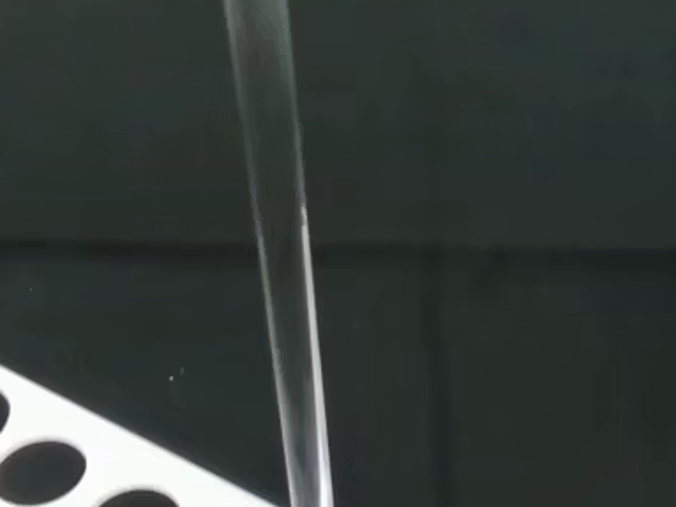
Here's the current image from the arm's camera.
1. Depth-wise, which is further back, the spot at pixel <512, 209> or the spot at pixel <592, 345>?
The spot at pixel <512, 209>.
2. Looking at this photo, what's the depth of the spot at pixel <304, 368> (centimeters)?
17.9 centimeters.
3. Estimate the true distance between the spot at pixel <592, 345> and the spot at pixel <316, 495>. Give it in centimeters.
24.6 centimeters.
